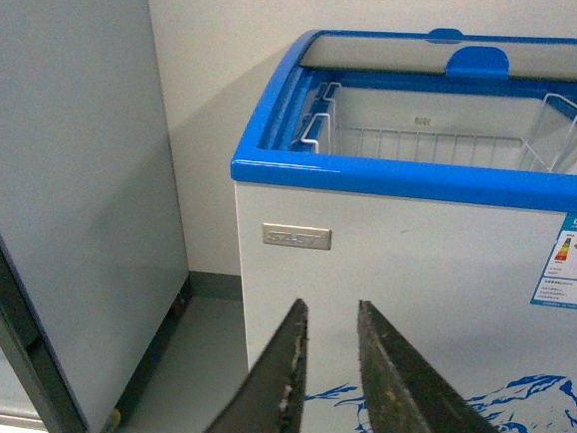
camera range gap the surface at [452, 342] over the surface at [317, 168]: 70 mm.
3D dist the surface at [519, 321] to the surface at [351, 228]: 207 mm.
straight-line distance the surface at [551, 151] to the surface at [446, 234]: 466 mm.
